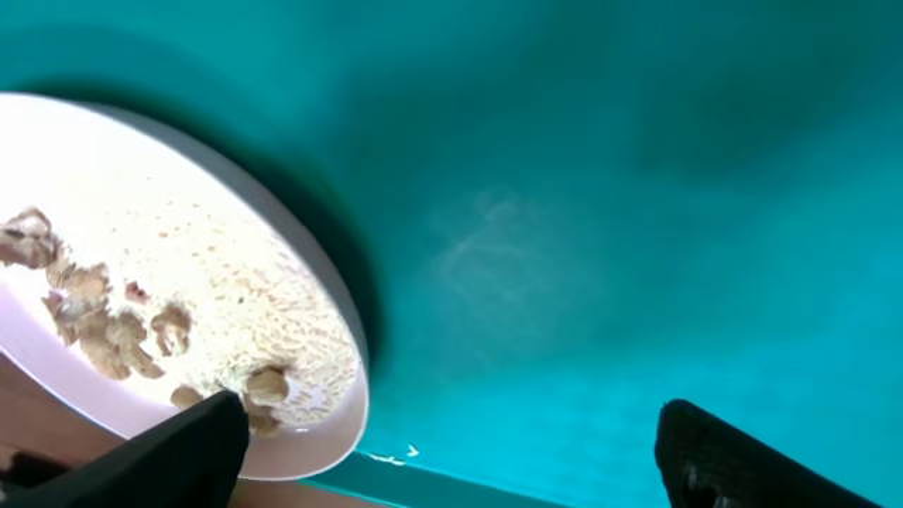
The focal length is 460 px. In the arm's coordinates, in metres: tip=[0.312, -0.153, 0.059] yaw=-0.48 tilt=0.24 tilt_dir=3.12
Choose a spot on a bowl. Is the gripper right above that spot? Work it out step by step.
Bowl: at (61, 136)
Where the gripper would land: (491, 259)
Offset right in the image ~ -0.142 m
Offset up in the image ~ 0.033 m
Image right, in the arm's axes = (cos(yaw), sin(yaw)) = (cos(-0.48), sin(-0.48)) = (0.887, -0.462)
Image up, in the arm's axes = (-sin(yaw), cos(yaw)) = (0.462, 0.887)
Move = offset right * image right + offset up * image up = -0.142 * (0.887, -0.462) + 0.033 * (0.462, 0.887) = (-0.111, 0.095) m
New position = tip + move = (0.312, -0.153) + (-0.111, 0.095) = (0.201, -0.058) m
Length of the move = sqrt((-0.111)**2 + 0.095**2) = 0.146 m
Lined up (within 0.02 m)? 0.146 >= 0.02, so no
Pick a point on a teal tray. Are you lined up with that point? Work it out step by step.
Teal tray: at (587, 177)
Where the gripper would land: (491, 259)
Offset right in the image ~ 0.025 m
Offset up in the image ~ 0.031 m
Image right, in the arm's axes = (cos(yaw), sin(yaw)) = (cos(-0.48), sin(-0.48)) = (0.887, -0.462)
Image up, in the arm's axes = (-sin(yaw), cos(yaw)) = (0.462, 0.887)
Move = offset right * image right + offset up * image up = 0.025 * (0.887, -0.462) + 0.031 * (0.462, 0.887) = (0.036, 0.016) m
New position = tip + move = (0.312, -0.153) + (0.036, 0.016) = (0.348, -0.137) m
Length of the move = sqrt(0.036**2 + 0.016**2) = 0.039 m
Lined up (within 0.02 m)? 0.039 >= 0.02, so no
